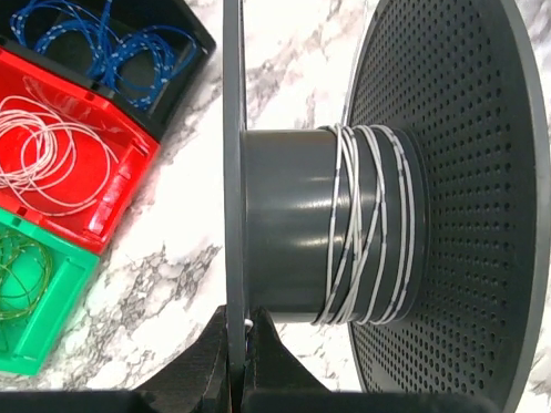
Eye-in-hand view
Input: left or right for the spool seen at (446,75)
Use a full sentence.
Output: In the photo, the spool seen at (446,75) is found to the right of the gripper.
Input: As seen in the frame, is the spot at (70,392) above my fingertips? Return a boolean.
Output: False.
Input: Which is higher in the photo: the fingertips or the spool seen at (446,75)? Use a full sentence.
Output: In the photo, the spool seen at (446,75) appears higher than the fingertips.
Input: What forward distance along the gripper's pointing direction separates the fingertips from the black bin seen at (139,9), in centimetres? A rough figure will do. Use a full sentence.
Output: The forward distance from the fingertips along the gripper's axis to the black bin seen at (139,9) is 38 centimetres.
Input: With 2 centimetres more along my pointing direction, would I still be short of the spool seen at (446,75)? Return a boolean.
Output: true
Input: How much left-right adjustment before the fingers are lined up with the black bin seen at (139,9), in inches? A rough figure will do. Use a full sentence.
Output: Compared with the fingertips, the black bin seen at (139,9) sits off to the side by 5 inches left.
